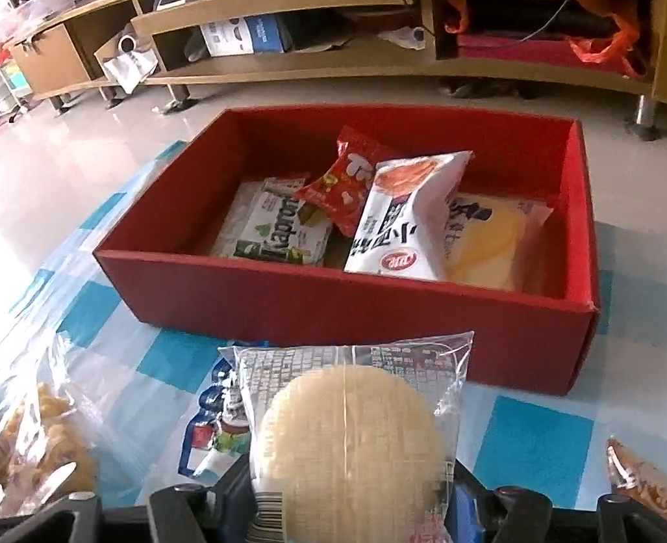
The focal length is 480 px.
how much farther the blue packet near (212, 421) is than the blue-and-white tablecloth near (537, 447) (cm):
3.4
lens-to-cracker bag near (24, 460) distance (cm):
14.7
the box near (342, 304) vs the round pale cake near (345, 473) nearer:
round pale cake
